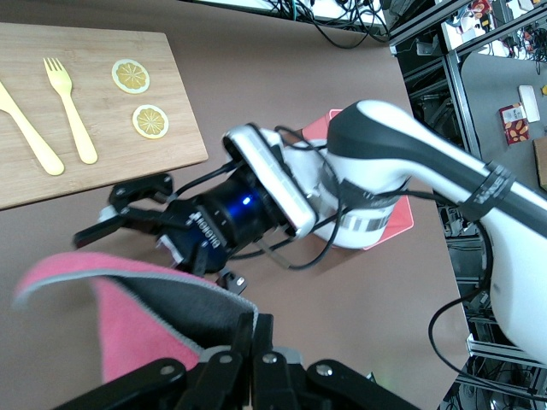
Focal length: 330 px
What's the z-distance of the cloth at pixel [138, 315] from the camera? Answer: around 7.3 in
What distance is pixel [246, 236] from the camera at? Answer: around 14.1 in
please estimate depth for pixel [74, 280] Answer: around 18.6 in
